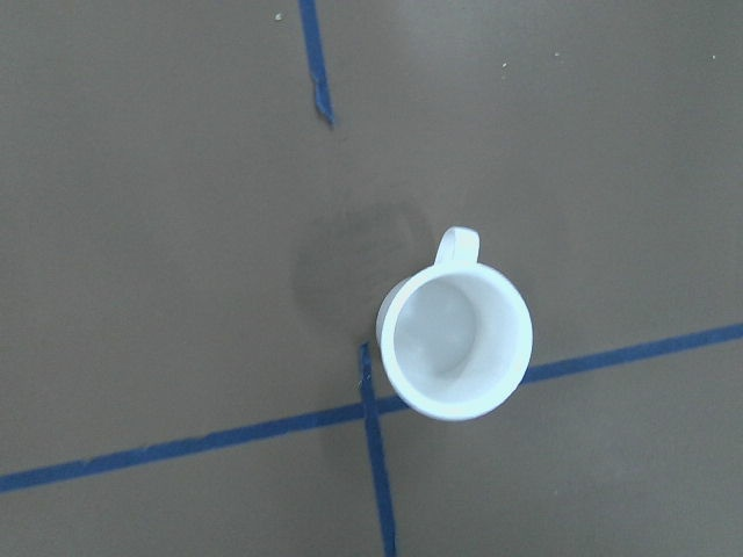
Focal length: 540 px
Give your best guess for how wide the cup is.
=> 84 millimetres.
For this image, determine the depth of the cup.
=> 327 millimetres.
